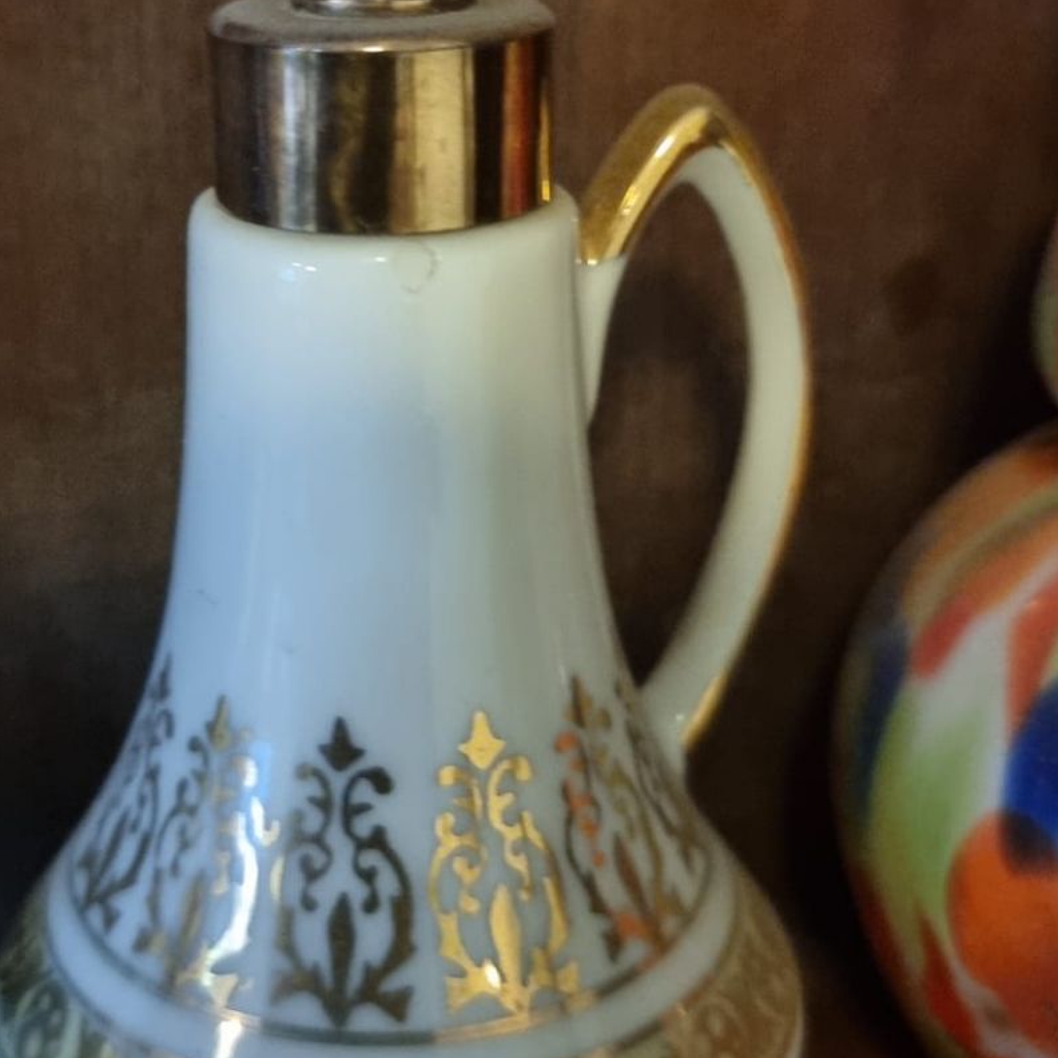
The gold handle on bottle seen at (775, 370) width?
about 1.5 cm
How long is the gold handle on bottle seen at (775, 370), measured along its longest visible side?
about 4.6 cm
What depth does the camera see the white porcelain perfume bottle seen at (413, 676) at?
about 17.3 cm
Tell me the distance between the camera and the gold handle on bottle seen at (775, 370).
about 19.7 cm
